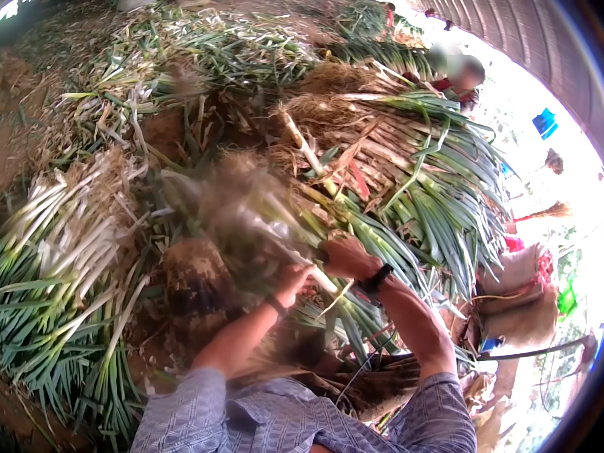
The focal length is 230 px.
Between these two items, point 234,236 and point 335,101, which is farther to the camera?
point 234,236

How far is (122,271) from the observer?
2.043ft

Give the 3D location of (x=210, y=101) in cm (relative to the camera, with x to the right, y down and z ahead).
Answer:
(-46.8, -66.9, 103.0)

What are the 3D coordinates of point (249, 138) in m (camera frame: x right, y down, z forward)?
(-0.253, -0.437, 1.063)

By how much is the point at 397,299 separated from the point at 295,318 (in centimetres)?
53.0

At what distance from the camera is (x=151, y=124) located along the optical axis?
881 mm

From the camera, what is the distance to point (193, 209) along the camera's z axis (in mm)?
794

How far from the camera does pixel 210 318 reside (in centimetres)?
36.9

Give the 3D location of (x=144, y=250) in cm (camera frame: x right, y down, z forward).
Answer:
(-55.4, 9.3, 68.3)

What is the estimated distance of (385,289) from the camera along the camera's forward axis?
0.389 meters

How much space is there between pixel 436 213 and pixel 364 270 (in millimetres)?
398

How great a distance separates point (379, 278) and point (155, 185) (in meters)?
0.828

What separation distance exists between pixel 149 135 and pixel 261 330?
1013 mm

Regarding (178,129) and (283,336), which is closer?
(283,336)

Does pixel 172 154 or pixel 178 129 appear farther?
pixel 178 129

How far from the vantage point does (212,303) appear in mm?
378

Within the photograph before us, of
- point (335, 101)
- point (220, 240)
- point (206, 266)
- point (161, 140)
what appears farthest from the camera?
point (161, 140)

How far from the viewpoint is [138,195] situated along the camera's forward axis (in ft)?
2.423

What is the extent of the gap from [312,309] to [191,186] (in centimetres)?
66.6

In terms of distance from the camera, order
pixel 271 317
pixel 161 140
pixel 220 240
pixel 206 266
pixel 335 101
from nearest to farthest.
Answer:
1. pixel 206 266
2. pixel 271 317
3. pixel 335 101
4. pixel 220 240
5. pixel 161 140

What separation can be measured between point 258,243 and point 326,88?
0.631m

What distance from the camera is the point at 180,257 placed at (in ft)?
1.165

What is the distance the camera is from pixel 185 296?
35.0cm
